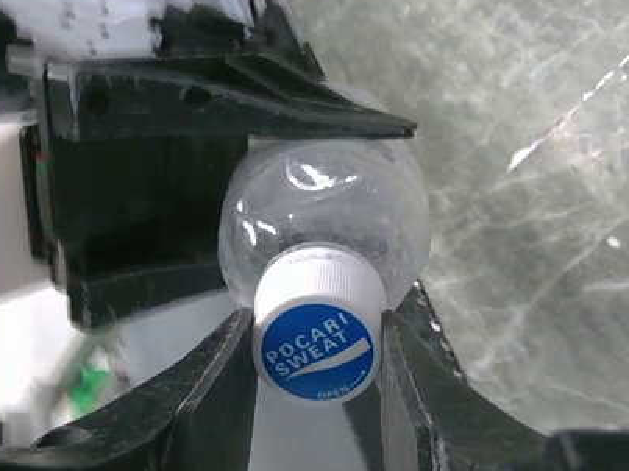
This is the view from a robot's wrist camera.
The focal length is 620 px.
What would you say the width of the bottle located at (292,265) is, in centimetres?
Approximately 6.2 centimetres.

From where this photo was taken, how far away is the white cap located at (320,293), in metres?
Maybe 0.137 metres.

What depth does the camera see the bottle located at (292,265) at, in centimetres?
Maybe 14.8 centimetres.

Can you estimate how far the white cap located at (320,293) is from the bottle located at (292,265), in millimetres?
Around 14 millimetres, point to point.

